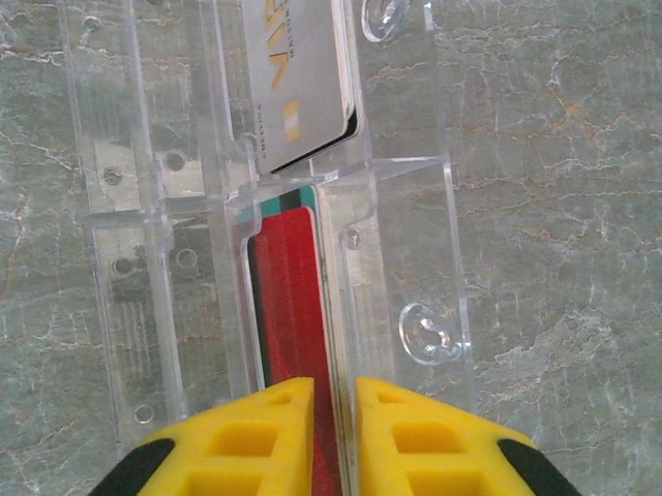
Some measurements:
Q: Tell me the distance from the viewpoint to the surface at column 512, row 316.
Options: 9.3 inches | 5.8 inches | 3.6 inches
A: 9.3 inches
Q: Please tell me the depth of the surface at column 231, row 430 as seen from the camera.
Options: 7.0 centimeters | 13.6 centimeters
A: 7.0 centimeters
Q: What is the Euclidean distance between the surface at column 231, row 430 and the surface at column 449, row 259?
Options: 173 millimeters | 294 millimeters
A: 173 millimeters
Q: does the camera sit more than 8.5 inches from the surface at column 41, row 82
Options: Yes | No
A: No
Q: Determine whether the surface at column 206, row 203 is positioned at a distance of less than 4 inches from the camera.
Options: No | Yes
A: No
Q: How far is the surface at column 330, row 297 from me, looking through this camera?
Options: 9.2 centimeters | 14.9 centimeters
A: 9.2 centimeters
